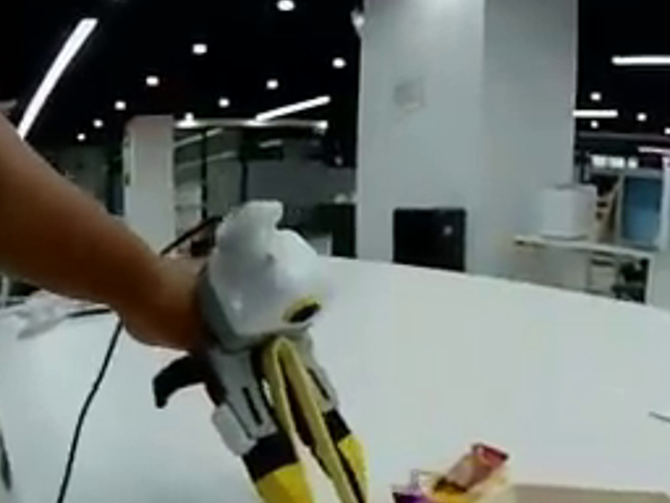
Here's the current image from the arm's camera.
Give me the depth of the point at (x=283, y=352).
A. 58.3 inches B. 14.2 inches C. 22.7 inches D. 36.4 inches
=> B.
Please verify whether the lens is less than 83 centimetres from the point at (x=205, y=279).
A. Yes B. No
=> A.
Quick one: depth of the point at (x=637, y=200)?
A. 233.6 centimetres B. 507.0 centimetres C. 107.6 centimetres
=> A.
